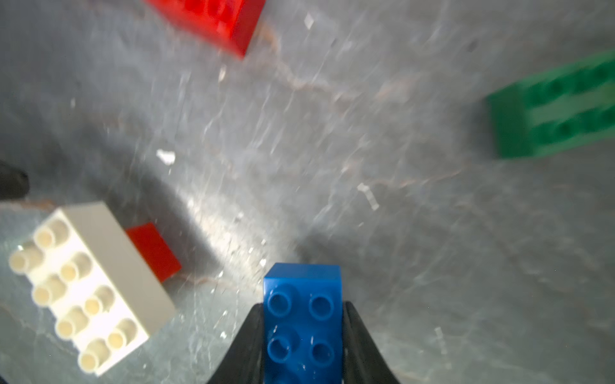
What depth does the camera see the blue brick at column 301, row 282 at (inches)? Number only. 3.4
I need to know: is the surface at column 265, row 311 over 2.4 inches from the camera? yes
Let me know the depth of the surface at column 495, row 341. In inches, please. Number only. 4.6
depth from camera for the surface at column 328, row 141
In inches, please. Number only. 4.6
For this image, determine the depth of the surface at column 384, row 168. In inches, please. Number only. 4.5
What depth does the camera see the surface at column 510, row 45 at (inches)? Number only. 4.2
how far away is the surface at column 211, row 164 from the camera in this shot
In inches, please. Number only. 4.8
